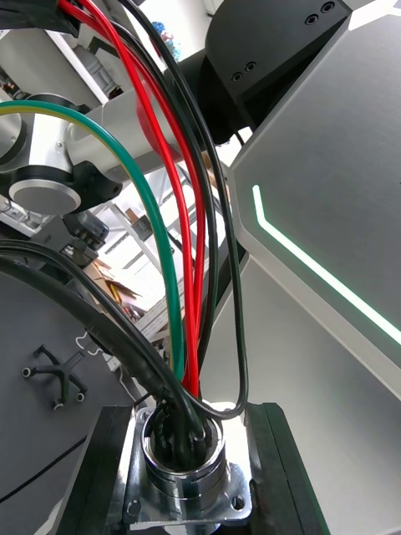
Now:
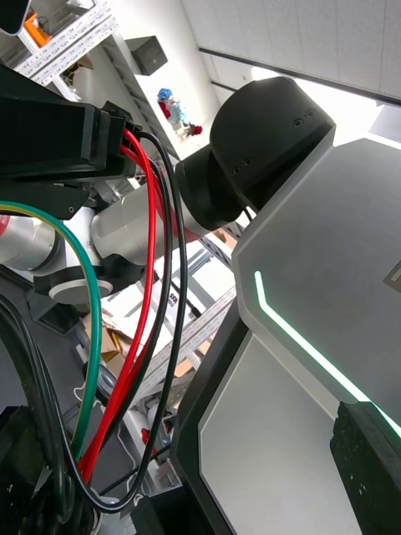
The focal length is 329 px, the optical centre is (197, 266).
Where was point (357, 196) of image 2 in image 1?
[375, 86]
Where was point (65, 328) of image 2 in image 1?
[64, 281]
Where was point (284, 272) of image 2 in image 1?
[286, 183]
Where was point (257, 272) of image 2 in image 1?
[255, 186]
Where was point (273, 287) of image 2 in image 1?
[273, 201]
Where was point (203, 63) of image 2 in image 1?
out of view
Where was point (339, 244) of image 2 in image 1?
[351, 145]
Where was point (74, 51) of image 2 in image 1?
out of view
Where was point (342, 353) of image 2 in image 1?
[350, 266]
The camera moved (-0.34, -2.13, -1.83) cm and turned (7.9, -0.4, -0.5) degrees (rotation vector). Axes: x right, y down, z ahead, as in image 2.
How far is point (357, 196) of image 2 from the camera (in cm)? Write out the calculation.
In image 1: (375, 86)
Lens distortion: small
With the camera's turn undone = (375, 86) rotated by (-7.9, 0.4, 0.5) degrees = (368, 142)
Disparity in y = 142 - 196 = -54 px
Pixels from centre = 142 - 266 = -124 px
Depth = (focal length * move down - pixels from centre * move ahead) / disparity = (329 * (-2.13) - (-124) * (-1.83)) / (-54) = (-700.77 - 226.92) / (-54) = -927.69 / (-54) = 17.2 cm
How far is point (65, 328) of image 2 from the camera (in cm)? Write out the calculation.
In image 1: (64, 281)
Lens distortion: small
With the camera's turn undone = (64, 281) rotated by (-7.9, 0.4, 0.5) degrees = (64, 326)
Disparity in y = 326 - 328 = -2 px, too small to triangulate
Depth: about 289.4 cm
